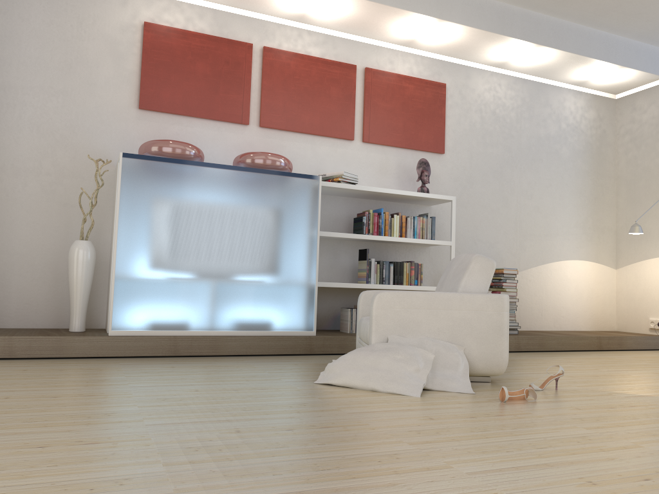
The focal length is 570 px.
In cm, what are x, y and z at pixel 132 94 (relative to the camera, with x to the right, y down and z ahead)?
(-175, -136, 508)

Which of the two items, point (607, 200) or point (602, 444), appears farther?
point (607, 200)

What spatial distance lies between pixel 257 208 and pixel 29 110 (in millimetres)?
2059

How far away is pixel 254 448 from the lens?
2.03 metres

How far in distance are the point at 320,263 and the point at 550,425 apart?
3.39 meters

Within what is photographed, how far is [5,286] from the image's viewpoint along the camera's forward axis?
461 cm

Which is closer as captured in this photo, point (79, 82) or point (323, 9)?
point (79, 82)

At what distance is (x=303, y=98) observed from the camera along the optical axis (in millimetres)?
5683

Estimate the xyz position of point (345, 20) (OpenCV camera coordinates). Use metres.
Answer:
(0.16, -2.25, 5.66)

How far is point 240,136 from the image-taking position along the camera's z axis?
544 cm

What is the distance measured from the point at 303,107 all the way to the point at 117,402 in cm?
373

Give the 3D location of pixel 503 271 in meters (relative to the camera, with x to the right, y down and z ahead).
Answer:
(1.84, 0.26, 6.03)

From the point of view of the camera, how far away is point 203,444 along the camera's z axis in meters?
2.06

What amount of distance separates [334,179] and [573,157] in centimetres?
349

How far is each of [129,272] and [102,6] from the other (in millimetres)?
2445

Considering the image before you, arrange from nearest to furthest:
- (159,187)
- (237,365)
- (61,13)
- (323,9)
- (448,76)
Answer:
(237,365), (159,187), (61,13), (323,9), (448,76)

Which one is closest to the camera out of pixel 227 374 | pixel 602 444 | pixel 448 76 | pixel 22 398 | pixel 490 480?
pixel 490 480

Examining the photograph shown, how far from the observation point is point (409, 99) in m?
6.17

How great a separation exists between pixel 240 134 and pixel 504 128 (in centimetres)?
319

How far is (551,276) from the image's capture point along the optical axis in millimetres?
6881

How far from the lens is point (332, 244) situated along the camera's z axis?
5.77 metres

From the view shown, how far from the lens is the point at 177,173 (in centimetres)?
453

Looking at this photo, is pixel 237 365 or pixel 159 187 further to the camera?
pixel 159 187
